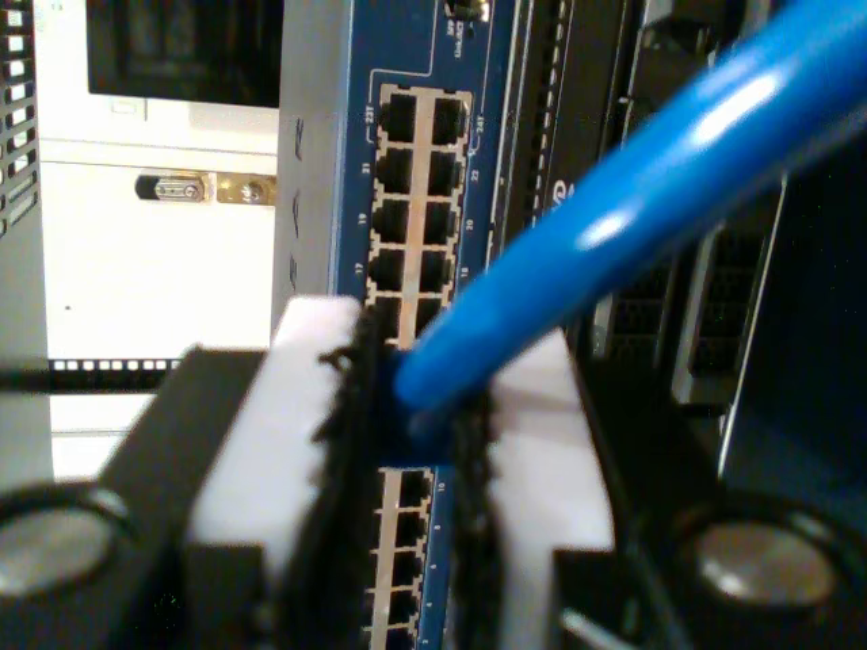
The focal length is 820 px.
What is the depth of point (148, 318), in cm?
232.2
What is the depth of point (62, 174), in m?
2.210
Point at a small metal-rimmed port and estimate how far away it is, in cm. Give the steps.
Position in the image: (398, 114)
Endpoints: (398, 94), (398, 141)
Span in pixels = 141 - 94 = 47 px
Actual span ≈ 1.3 cm
Distance = focal length × actual span / span in pixels = 820 × 1.3 / 47 = 22.7 cm
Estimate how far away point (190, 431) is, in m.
0.077
